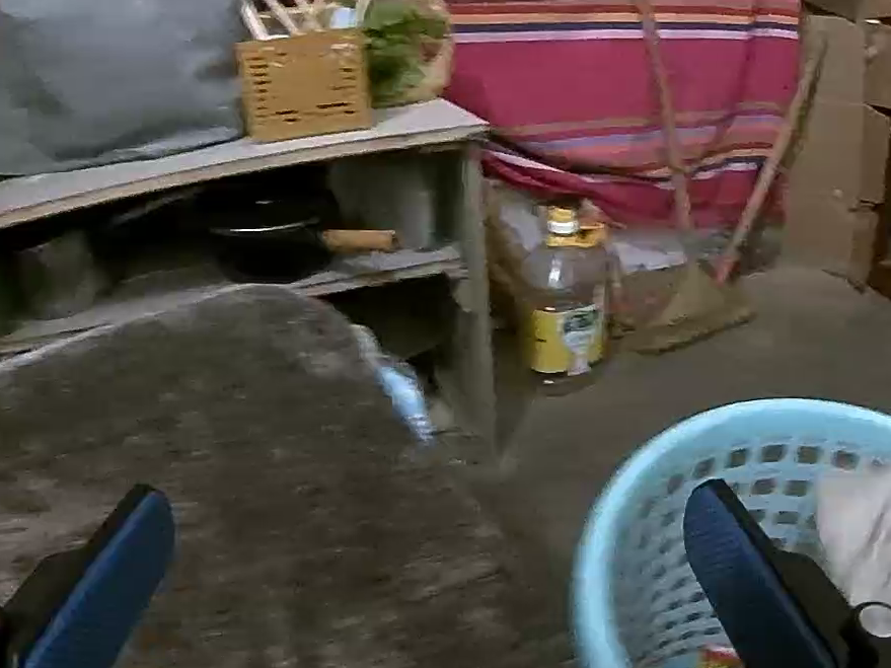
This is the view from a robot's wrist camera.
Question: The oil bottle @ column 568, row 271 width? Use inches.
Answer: 6.0

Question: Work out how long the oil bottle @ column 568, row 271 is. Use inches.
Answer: 13.3

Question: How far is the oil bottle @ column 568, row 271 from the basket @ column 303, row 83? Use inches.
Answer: 23.1

